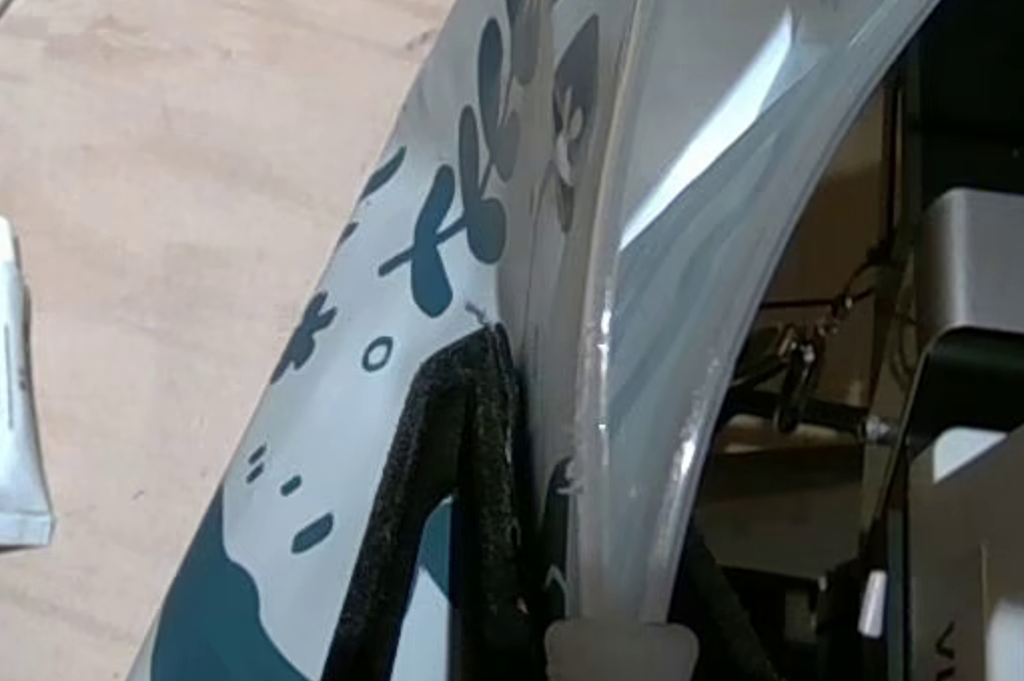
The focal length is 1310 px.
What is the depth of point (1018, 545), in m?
0.343
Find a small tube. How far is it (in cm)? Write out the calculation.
Pixel: (5, 517)
Edge pixels: (6, 219), (6, 545)
Size in the image = 545 - 219 = 326 px
Real size ≈ 7.2 cm
Depth = focal length · real size / size in the image = 1310 · 7.2 / 326 = 28.9 cm
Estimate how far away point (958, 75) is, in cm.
45.7
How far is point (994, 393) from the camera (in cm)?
41.9
